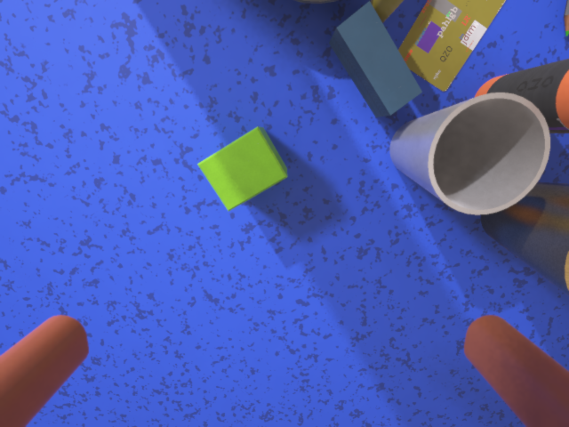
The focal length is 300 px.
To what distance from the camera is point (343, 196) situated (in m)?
0.282

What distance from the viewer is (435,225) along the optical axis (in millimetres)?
289

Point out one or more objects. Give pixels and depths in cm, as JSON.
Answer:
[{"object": "block", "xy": [244, 168], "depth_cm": 21.6}, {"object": "card", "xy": [446, 37], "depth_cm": 24.6}, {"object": "cylinder", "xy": [385, 7], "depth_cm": 20.1}, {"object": "cup", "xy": [476, 152], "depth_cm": 22.8}]

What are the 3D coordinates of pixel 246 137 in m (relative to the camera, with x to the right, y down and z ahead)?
(-0.026, -0.053, 0.210)

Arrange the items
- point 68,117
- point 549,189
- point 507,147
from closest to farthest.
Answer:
point 507,147 < point 549,189 < point 68,117

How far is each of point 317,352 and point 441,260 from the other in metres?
0.162

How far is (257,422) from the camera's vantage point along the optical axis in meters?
0.353

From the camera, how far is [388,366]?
0.333 meters

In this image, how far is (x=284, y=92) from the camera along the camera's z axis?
0.845 feet

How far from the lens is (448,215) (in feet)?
0.941

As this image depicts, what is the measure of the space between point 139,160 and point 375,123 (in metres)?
0.215

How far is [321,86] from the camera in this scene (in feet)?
0.841

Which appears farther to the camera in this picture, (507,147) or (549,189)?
(549,189)

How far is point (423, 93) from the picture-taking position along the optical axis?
258 mm

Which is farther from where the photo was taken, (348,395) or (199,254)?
(348,395)

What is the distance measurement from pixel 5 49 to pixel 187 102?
15.2cm

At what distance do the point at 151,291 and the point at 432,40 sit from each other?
0.345 m

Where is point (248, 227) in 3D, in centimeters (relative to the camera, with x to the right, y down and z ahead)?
(-3.5, 1.3, 29.0)
